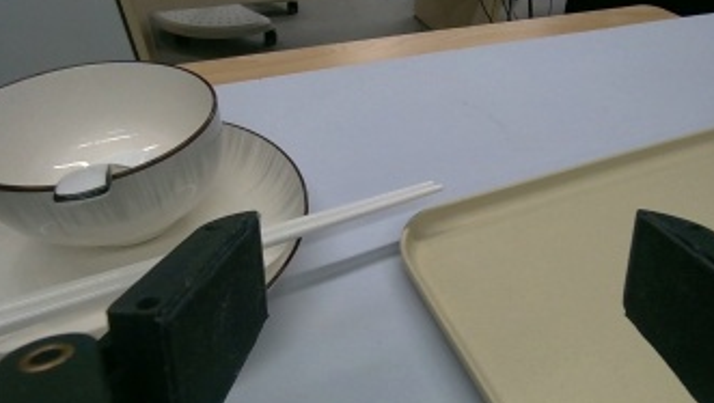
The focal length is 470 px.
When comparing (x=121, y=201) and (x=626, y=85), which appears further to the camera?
(x=626, y=85)

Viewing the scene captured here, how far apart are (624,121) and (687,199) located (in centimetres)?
9.9

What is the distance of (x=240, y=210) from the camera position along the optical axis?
279 millimetres

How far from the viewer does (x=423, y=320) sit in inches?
9.02

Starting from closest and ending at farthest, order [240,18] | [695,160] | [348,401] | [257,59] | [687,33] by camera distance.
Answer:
[348,401] → [695,160] → [257,59] → [687,33] → [240,18]

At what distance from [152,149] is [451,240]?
0.182m

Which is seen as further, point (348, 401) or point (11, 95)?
point (11, 95)

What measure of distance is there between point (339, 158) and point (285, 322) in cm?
13.6

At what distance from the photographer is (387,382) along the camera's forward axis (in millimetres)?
205

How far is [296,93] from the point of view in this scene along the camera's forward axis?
0.396 metres

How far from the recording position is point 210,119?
230mm

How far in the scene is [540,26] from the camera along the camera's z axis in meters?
0.572

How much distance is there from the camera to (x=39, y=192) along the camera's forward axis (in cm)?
19.2

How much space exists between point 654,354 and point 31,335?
0.285m

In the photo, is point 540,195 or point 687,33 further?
point 687,33

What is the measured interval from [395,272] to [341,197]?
0.226 feet

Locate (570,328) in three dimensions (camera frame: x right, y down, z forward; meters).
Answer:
(0.106, 0.063, 0.222)

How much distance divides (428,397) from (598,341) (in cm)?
8.9

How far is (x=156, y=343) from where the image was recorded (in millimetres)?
64

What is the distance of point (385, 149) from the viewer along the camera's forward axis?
0.338m

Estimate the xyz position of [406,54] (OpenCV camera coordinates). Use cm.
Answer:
(5.4, -15.7, 50.0)

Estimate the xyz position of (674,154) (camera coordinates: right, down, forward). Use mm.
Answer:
(239, -36, 332)

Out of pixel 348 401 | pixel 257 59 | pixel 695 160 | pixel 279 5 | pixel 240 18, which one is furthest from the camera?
pixel 279 5
